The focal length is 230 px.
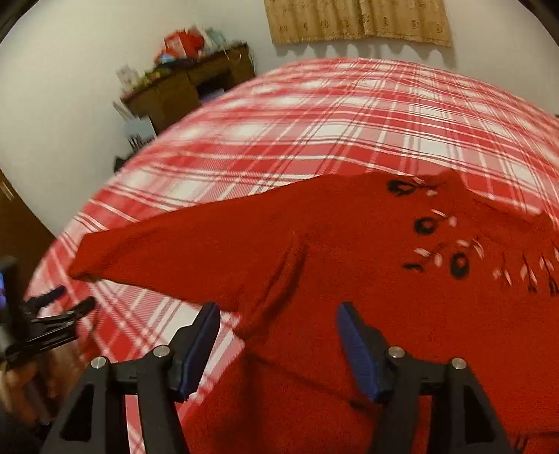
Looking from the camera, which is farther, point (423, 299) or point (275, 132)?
point (275, 132)

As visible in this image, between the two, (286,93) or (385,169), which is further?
(286,93)

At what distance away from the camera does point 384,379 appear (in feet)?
0.191

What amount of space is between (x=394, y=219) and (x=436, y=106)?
1.294 ft

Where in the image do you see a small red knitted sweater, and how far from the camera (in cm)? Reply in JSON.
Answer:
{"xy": [349, 258], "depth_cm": 18.5}

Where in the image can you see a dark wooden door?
(9,212)

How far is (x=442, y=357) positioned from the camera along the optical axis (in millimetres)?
111

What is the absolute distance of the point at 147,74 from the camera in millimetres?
1212

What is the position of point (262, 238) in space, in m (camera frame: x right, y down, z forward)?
(-0.017, 0.011, 0.227)

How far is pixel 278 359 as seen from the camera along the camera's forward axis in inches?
5.44

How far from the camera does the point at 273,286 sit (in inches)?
7.07

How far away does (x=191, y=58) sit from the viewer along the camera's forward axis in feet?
4.460

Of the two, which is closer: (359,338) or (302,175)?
(359,338)

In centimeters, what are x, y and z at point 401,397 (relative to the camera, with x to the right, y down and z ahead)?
(3.7, 5.0, 4.7)

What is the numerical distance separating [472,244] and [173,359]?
0.241 metres

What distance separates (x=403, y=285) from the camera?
15.8 centimetres

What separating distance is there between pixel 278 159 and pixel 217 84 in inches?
81.07

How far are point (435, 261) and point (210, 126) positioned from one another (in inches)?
20.31

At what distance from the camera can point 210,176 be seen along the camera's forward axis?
1.131 feet

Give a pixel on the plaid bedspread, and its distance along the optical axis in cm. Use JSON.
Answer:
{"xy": [312, 112], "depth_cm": 42.1}
